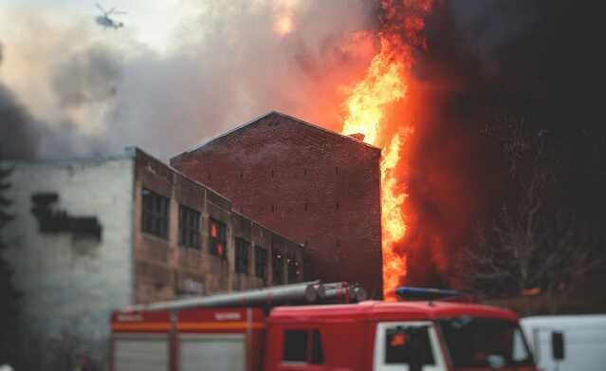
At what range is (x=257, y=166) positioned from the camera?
38000 millimetres

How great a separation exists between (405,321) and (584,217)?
80.8 feet

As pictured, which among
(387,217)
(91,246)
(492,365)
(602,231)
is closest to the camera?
(492,365)

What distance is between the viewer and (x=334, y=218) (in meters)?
36.2

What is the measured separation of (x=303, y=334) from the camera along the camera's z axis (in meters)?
12.2

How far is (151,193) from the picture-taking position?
19656mm

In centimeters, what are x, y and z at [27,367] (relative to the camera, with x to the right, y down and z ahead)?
(-707, 468, 1717)

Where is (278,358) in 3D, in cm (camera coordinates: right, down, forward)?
(-45, 316, 1223)

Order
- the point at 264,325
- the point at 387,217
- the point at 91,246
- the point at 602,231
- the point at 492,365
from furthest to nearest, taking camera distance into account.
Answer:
the point at 387,217 → the point at 602,231 → the point at 91,246 → the point at 264,325 → the point at 492,365

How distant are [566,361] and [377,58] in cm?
2893

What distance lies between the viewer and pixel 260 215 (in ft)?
123

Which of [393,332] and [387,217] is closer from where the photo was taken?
[393,332]

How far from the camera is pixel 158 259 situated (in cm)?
1952

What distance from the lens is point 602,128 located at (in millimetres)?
36031

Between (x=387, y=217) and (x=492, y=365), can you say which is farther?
(x=387, y=217)

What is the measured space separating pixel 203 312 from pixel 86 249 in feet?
19.7

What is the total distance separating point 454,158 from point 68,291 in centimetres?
2972

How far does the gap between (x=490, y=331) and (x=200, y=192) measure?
46.0 feet

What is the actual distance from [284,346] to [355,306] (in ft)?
5.09

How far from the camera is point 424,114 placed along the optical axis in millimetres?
42469

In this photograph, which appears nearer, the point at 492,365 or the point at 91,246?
the point at 492,365

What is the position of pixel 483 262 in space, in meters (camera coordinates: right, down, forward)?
(6.74, 2.87, 25.00)

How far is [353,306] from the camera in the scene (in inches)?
468
